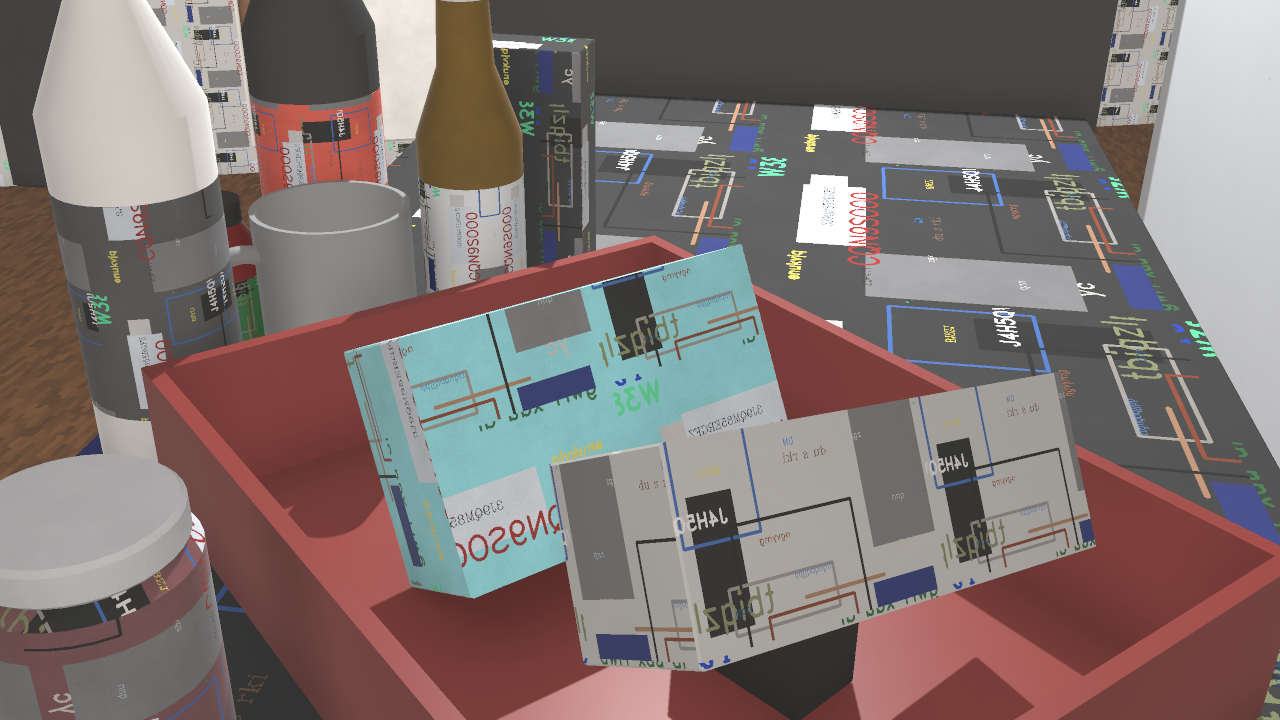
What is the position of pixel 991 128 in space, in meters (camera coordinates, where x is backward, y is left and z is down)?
(-1.226, -0.337, -0.222)

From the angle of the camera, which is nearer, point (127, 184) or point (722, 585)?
point (722, 585)

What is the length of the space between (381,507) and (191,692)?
195mm

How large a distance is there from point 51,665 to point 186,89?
285 mm

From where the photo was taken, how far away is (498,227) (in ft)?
2.362

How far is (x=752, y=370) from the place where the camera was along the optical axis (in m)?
0.596

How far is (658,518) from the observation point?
382 millimetres

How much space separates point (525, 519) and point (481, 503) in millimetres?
21

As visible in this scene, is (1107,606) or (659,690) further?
(1107,606)

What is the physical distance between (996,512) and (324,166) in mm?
455

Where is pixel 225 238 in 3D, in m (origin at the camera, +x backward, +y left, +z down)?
(-0.624, 0.203, -0.059)

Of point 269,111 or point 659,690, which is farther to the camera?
point 269,111

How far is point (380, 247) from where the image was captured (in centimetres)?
68.7

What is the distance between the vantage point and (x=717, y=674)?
1.697ft

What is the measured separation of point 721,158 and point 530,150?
40.2 centimetres

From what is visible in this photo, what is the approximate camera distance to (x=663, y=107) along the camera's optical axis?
50.40 inches

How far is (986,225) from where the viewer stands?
99.0 cm

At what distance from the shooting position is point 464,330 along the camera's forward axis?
520 millimetres

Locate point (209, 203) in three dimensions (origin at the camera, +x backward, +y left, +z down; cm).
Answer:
(-60.3, 20.3, -7.4)

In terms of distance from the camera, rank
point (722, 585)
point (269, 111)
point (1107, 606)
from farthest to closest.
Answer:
1. point (269, 111)
2. point (1107, 606)
3. point (722, 585)

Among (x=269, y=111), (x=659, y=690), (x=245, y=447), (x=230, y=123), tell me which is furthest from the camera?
(x=230, y=123)

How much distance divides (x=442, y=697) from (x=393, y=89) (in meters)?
1.884

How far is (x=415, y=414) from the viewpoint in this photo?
1.672 feet
